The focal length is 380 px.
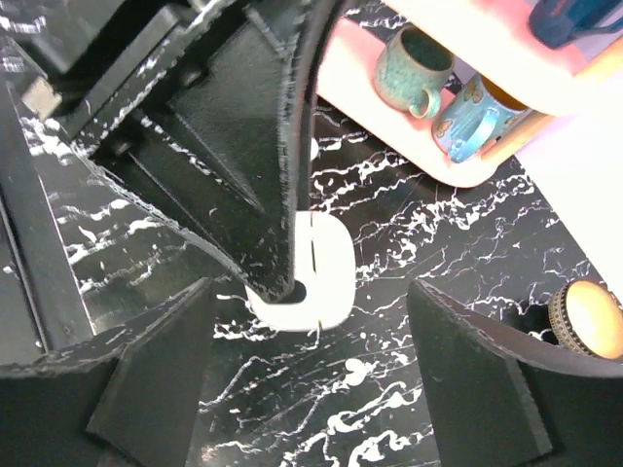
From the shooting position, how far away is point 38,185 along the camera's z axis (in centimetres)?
40.6

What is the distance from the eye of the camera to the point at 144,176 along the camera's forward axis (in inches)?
4.66

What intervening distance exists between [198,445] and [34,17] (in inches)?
21.89

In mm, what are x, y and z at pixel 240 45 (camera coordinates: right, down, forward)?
(-19, -50, 99)

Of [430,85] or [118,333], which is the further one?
[430,85]

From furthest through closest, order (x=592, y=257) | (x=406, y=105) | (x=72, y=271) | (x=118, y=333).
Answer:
(x=592, y=257)
(x=406, y=105)
(x=72, y=271)
(x=118, y=333)

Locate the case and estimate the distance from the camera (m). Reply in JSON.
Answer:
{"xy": [330, 264], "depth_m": 0.147}

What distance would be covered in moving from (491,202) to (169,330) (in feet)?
2.01

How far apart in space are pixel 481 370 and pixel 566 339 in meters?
0.51

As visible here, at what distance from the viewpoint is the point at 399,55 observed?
51.9 centimetres

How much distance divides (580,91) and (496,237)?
0.22 metres

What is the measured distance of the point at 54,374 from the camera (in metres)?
0.06

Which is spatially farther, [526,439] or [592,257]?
[592,257]

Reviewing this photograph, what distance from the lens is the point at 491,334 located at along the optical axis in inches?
3.52

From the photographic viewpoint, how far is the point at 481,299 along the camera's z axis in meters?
0.53

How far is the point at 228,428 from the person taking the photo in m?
0.37

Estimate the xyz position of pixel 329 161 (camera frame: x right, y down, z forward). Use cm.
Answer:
(2.0, -10.9, 54.4)

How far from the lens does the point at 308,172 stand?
150 mm
